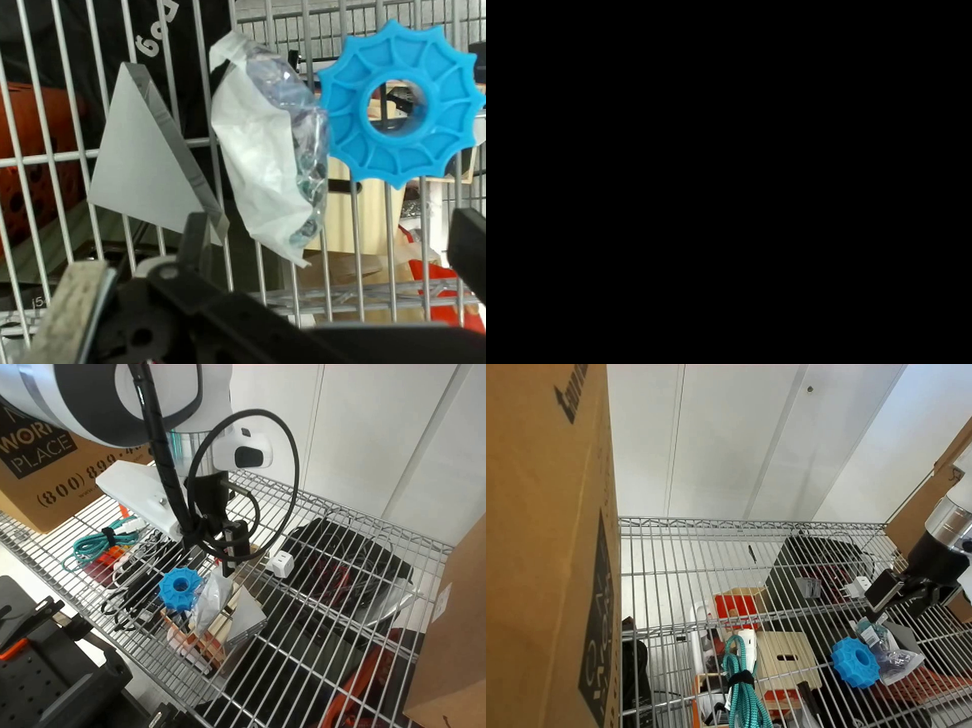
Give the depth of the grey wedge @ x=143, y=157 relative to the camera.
23.0 centimetres
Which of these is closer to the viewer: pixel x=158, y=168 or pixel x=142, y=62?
pixel x=158, y=168
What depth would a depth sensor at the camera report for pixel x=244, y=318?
8.9 centimetres
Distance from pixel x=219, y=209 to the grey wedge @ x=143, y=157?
5.2 centimetres
